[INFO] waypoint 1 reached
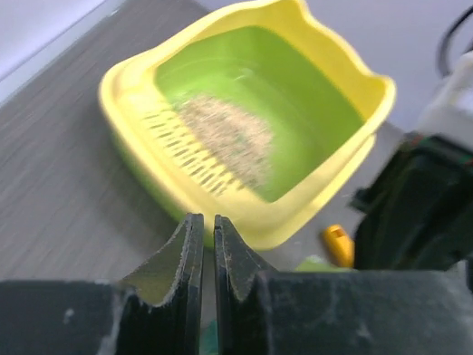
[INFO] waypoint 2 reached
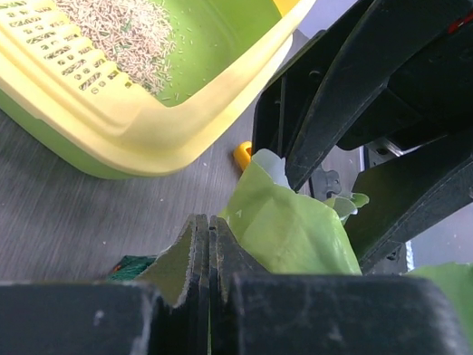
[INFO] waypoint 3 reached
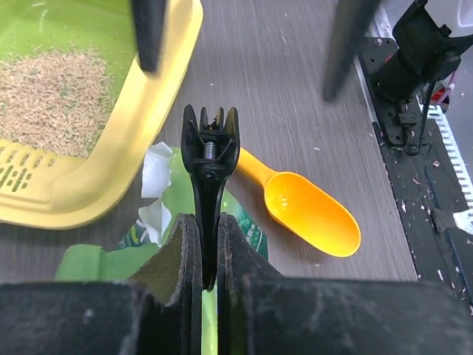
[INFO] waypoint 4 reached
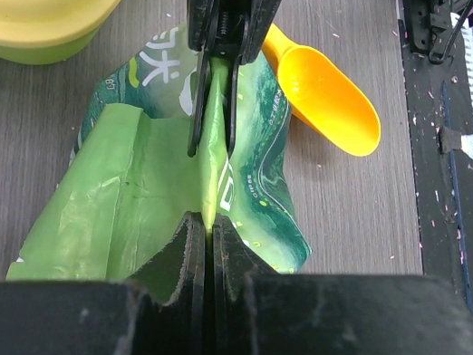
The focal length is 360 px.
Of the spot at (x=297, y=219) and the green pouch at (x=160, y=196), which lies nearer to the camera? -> the green pouch at (x=160, y=196)
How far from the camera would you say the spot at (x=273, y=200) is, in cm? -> 21.4 centimetres
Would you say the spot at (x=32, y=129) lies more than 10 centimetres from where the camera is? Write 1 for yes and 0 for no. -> 1
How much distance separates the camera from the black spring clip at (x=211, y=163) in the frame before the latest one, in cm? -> 14.4 centimetres
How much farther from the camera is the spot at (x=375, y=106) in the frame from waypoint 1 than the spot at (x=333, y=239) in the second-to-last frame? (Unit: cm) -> 10.7 centimetres
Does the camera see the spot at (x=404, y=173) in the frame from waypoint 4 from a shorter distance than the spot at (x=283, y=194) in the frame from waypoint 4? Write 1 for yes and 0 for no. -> 0
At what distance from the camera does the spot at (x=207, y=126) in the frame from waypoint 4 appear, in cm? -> 13.7 centimetres
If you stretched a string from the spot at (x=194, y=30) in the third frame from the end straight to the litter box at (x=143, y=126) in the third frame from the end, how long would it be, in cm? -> 27.5 centimetres
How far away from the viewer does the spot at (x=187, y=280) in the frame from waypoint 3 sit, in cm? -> 8.1 centimetres
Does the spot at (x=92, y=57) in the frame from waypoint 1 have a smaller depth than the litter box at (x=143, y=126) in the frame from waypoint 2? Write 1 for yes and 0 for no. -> 0
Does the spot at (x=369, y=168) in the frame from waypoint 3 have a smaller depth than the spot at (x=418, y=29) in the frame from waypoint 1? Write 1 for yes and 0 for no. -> 1
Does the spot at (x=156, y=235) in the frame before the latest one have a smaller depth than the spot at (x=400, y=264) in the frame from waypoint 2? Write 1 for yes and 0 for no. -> 1
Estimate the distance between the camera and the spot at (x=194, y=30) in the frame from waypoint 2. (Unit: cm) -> 45.6 centimetres
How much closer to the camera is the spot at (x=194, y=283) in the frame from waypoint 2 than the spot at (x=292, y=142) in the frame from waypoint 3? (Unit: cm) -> 41.5 centimetres
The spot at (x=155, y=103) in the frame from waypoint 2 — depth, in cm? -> 25.6 centimetres
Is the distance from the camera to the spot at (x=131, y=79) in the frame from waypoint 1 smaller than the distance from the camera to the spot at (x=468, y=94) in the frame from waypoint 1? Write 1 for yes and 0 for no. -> 0
